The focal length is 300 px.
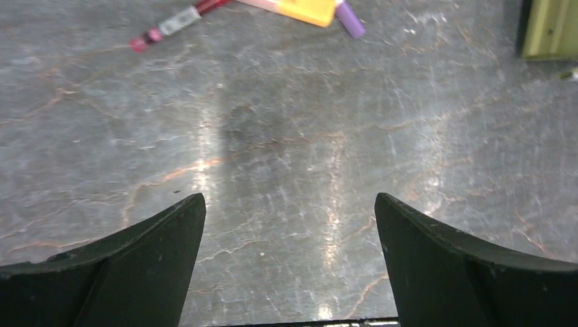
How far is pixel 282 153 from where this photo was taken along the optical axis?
26.5 centimetres

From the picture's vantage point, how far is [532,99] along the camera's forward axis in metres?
0.29

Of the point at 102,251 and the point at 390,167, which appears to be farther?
the point at 390,167

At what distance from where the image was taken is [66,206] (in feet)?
0.81

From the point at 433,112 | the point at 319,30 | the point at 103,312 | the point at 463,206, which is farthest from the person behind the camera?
the point at 463,206

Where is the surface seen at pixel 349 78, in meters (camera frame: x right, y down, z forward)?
(0.049, -0.076, 0.260)

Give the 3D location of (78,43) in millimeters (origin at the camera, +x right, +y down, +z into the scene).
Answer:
(-167, -94, 227)

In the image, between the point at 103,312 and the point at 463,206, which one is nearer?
the point at 103,312

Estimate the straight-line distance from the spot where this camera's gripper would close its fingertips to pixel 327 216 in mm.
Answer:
140

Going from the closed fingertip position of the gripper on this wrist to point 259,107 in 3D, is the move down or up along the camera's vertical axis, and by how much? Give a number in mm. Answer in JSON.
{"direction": "up", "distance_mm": 67}

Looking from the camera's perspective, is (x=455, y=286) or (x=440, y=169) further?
(x=440, y=169)

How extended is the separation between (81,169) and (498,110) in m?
0.39

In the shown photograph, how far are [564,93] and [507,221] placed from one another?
0.14 meters

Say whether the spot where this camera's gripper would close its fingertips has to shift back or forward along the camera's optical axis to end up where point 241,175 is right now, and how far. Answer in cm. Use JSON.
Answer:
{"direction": "forward", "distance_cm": 11.4}

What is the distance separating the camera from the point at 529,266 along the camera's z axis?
6.1cm

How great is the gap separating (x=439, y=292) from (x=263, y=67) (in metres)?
0.21

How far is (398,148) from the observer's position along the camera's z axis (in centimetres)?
27.9

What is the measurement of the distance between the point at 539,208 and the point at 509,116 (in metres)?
0.11

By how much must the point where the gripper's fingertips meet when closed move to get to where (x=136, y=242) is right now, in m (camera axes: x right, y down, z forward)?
(-0.045, 0.005, -0.062)

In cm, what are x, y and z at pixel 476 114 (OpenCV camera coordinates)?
(17.7, -4.8, 28.3)

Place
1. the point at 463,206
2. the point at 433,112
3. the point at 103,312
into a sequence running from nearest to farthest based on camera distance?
the point at 103,312 < the point at 433,112 < the point at 463,206

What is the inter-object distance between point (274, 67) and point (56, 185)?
8.19 inches

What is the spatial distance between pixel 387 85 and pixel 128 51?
220 millimetres

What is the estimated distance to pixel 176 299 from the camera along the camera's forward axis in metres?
0.11

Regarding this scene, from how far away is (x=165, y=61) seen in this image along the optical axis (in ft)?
0.78

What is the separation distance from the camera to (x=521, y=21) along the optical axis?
0.27m

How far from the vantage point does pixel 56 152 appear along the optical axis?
23.9cm
